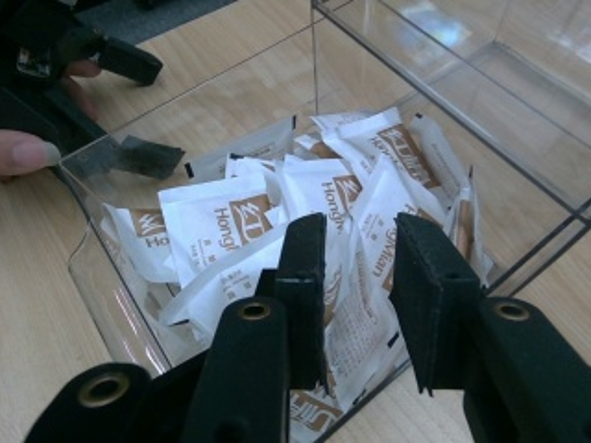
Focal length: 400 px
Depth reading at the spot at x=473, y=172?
17.6 centimetres
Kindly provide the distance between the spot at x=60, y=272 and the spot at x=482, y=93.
25.5 centimetres
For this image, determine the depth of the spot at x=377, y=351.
14.5 centimetres
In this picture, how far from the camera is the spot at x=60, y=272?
25.6 centimetres
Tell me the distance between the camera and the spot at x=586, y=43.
27.3 centimetres
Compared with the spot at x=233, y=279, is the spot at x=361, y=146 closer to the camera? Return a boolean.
false
